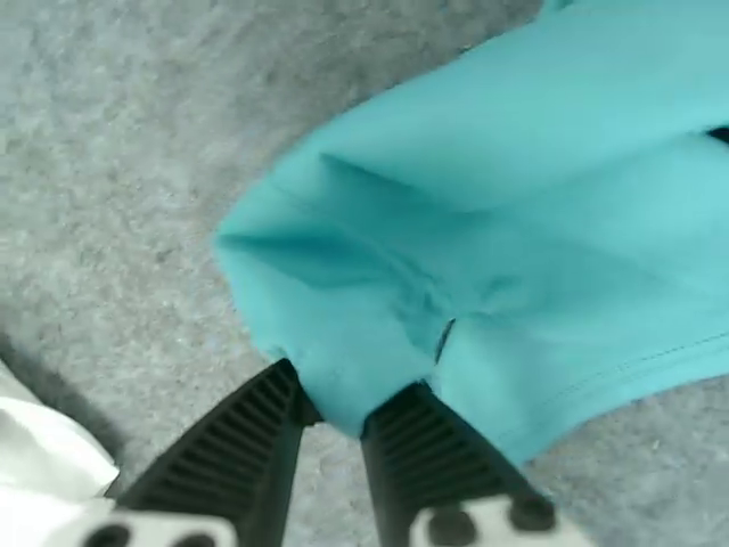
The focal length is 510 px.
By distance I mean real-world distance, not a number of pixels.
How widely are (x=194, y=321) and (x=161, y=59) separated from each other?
0.315 feet

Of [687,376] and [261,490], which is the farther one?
[687,376]

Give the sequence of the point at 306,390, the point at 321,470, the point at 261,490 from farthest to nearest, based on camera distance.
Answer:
the point at 321,470 → the point at 306,390 → the point at 261,490

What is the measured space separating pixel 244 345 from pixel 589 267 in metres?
0.130

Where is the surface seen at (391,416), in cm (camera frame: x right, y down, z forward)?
(0.6, 2.9, 10.6)

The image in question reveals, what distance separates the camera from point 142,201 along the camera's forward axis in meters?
0.192

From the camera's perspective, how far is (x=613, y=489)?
8.39 inches

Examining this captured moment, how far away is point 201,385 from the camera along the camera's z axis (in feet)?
0.687

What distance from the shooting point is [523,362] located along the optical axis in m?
0.182

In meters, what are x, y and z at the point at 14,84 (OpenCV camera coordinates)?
(-0.125, -0.068, 0.184)

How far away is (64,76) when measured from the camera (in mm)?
182

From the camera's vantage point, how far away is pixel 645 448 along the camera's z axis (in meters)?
0.208

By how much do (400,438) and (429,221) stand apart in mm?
81

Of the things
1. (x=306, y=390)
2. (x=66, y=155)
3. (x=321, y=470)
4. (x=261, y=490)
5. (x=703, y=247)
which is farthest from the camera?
(x=321, y=470)

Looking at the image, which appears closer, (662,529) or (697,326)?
(697,326)

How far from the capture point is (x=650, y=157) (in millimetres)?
155

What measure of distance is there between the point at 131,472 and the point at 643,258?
0.217 metres

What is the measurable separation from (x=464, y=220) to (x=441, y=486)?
97 millimetres

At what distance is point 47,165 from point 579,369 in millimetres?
207

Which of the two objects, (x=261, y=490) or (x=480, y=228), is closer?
(x=261, y=490)

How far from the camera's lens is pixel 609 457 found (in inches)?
8.25

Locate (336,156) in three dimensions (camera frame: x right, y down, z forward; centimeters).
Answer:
(-0.7, -3.3, 14.4)

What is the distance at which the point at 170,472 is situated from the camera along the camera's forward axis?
0.284 ft
